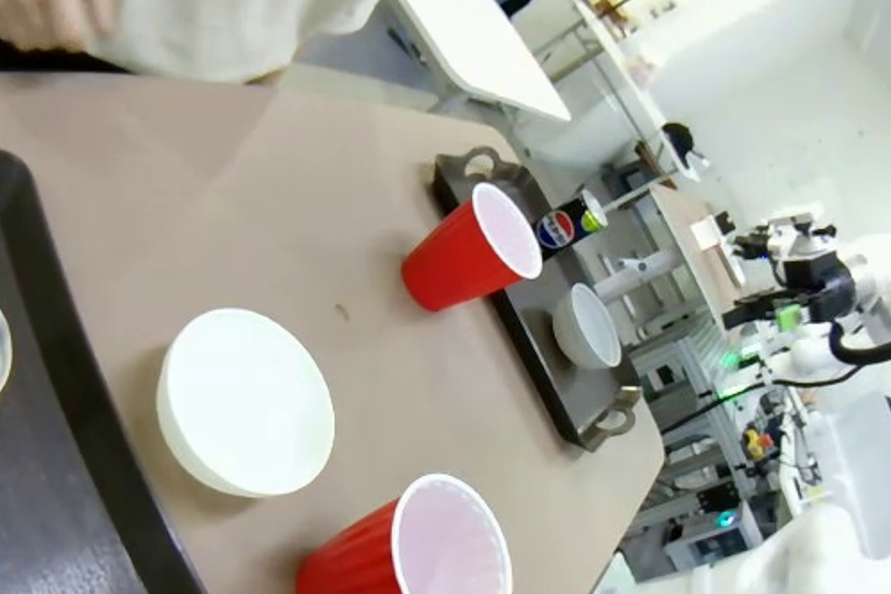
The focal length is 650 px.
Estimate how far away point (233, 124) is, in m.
0.499
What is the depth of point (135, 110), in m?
0.420
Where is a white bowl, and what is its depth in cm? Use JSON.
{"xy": [246, 410], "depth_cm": 34.8}
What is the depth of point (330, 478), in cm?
44.1
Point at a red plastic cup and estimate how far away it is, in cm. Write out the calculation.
Position in the image: (444, 580)
Edge pixels: (313, 553), (508, 565)
Span in the image = sqrt((508 - 313)**2 + (565 - 553)**2) = 195 px
Actual span ~ 11.7 cm
Depth = focal length * actual span / span in the image = 650 * 11.7 / 195 = 39.0 cm
